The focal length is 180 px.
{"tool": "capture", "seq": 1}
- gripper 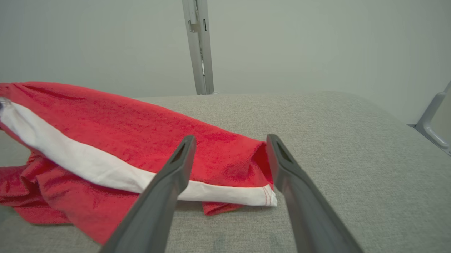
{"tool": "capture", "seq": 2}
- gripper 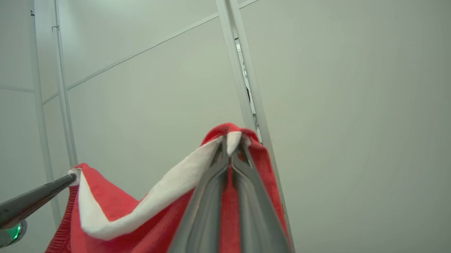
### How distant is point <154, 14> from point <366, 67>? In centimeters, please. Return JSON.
{"estimate_cm": 84.4}

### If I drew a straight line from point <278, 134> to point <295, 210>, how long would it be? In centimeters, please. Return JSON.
{"estimate_cm": 26.9}

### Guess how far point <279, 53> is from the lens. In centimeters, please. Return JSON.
{"estimate_cm": 61.7}

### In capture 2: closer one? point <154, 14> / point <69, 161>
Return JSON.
{"estimate": "point <154, 14>"}

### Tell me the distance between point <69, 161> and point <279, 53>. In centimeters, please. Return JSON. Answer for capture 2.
{"estimate_cm": 114.5}

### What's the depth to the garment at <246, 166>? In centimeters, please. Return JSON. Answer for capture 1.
{"estimate_cm": 17.2}

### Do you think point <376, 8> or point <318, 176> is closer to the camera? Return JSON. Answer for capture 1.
{"estimate": "point <318, 176>"}

